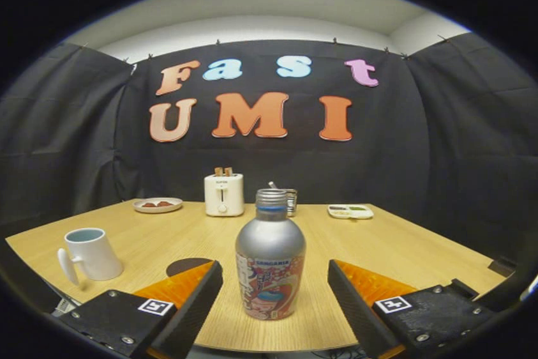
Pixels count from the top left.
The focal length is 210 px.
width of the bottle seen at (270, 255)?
6.8 centimetres
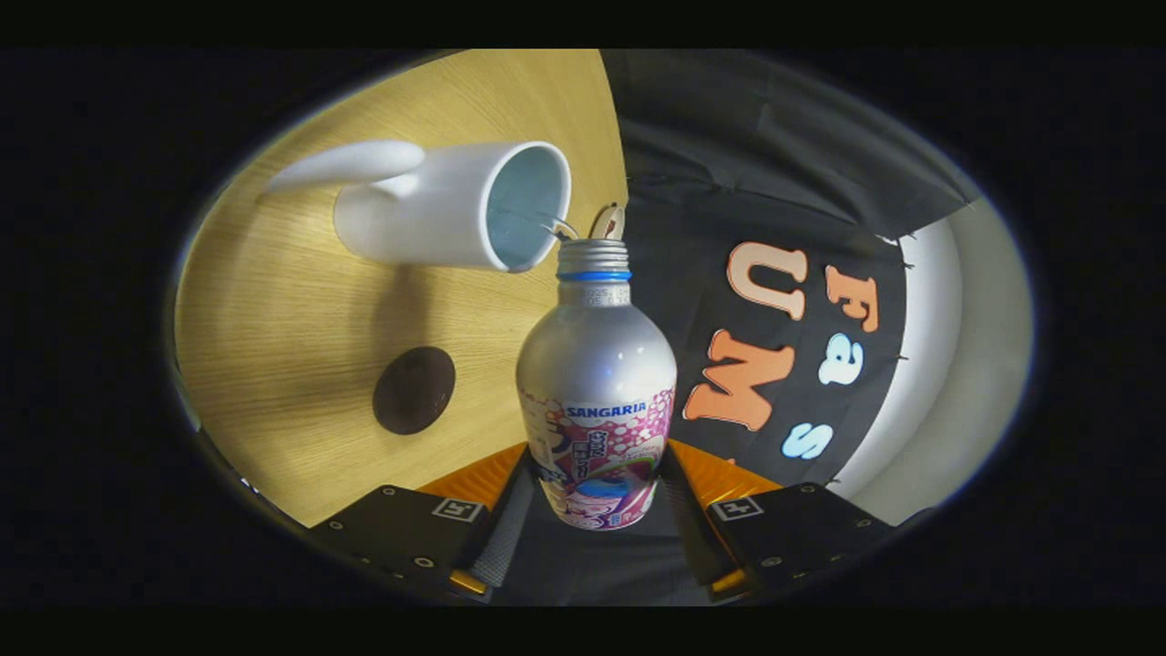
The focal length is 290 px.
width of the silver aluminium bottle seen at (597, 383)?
6.2 centimetres
